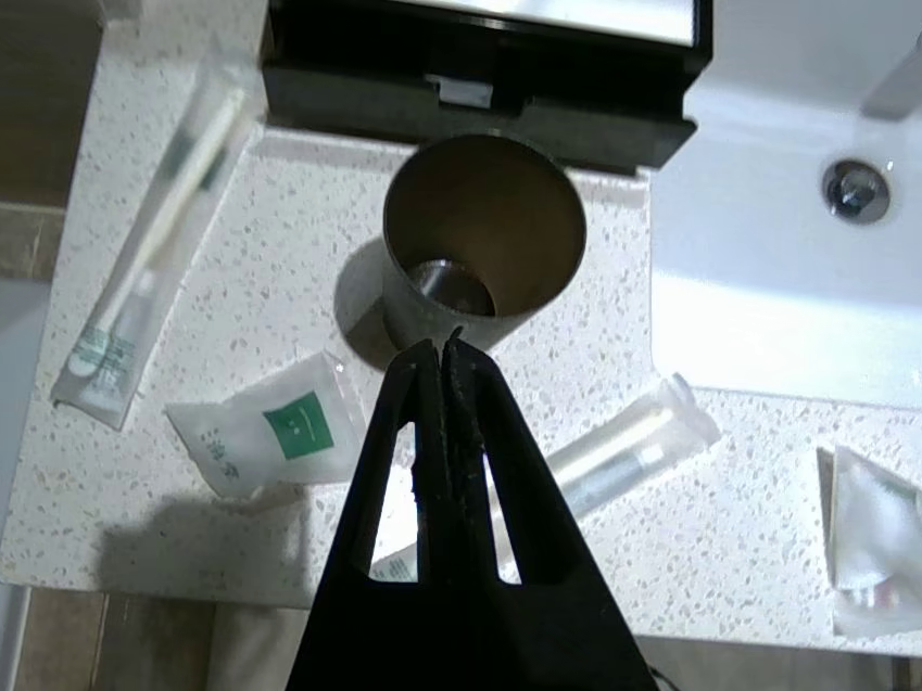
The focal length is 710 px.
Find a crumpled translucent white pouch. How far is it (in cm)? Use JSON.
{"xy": [882, 549], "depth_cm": 34.7}
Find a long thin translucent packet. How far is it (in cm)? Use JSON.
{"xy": [153, 244], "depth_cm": 35.2}
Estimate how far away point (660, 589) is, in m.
0.35
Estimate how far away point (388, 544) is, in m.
0.34
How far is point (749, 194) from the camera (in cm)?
55.9
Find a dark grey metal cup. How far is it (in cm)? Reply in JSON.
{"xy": [483, 234], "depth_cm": 33.7}
